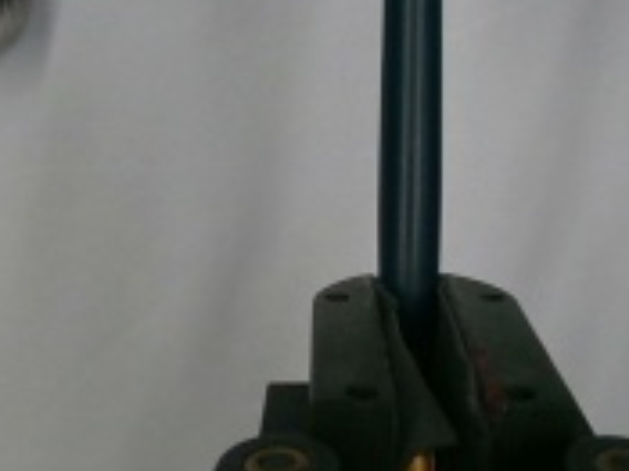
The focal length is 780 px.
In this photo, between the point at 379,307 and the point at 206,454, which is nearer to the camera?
the point at 379,307

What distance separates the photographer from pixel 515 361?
0.086 metres

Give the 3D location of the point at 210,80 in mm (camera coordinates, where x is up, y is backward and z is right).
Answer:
(33, -172, -22)

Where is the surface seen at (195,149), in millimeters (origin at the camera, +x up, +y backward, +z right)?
(18, -174, -26)

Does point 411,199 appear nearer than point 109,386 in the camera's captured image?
Yes

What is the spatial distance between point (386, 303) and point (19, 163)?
0.350ft

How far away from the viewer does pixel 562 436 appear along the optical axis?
0.077 metres

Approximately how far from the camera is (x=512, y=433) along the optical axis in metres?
0.076

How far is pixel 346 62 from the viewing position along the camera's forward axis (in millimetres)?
170

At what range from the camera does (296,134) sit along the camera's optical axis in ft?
0.564

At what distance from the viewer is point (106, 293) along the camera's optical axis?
0.177m

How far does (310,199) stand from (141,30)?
51mm

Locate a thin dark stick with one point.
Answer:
(415, 91)

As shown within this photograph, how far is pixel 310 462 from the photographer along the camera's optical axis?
2.84 inches

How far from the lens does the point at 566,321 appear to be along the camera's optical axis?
0.171 meters

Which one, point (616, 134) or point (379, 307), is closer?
point (379, 307)

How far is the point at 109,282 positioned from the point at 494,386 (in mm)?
116

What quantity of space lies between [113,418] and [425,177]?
10.9 cm
